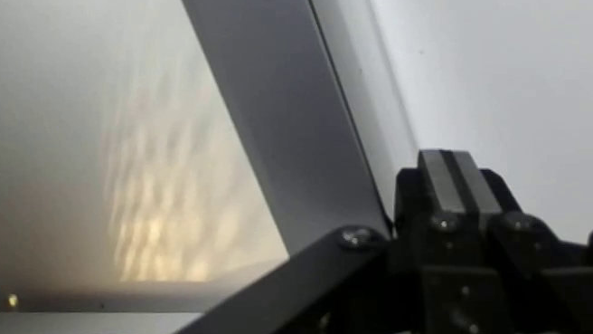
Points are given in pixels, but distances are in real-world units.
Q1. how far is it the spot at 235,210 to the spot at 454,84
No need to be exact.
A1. They're about 177 millimetres apart.

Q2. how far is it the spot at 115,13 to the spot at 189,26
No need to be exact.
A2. They're about 49 millimetres apart.

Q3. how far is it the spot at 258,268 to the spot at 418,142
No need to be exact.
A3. They're about 154 millimetres apart.

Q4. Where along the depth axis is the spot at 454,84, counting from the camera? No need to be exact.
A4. The spot at 454,84 sits about 394 millimetres away.

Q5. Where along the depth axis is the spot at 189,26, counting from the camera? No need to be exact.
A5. I'd estimate 396 millimetres.

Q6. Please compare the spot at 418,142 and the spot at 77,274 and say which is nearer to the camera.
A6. The spot at 418,142 is nearer the lens.

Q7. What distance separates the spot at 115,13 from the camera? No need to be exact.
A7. The depth is 398 millimetres.

